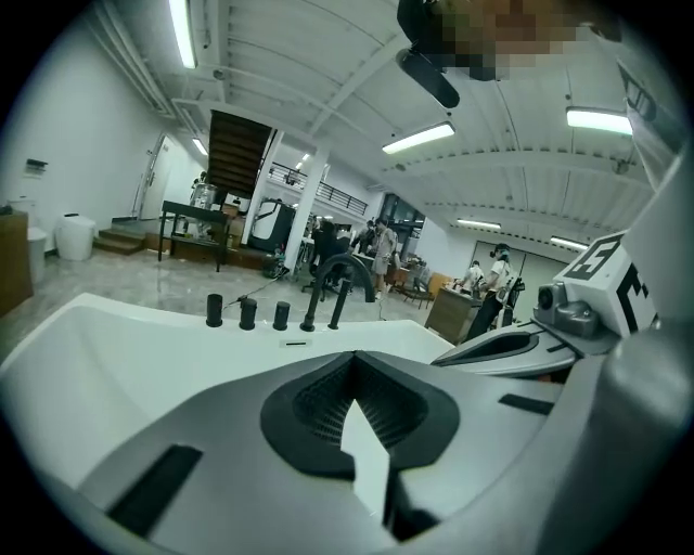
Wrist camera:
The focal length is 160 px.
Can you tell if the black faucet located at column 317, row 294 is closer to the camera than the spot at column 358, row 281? Yep.
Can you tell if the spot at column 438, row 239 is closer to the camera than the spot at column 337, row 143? Nope.
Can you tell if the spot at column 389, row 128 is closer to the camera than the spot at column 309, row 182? Yep.
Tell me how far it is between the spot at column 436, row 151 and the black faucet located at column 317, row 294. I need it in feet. 9.9
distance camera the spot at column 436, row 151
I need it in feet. 6.9
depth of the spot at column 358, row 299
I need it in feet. 9.7
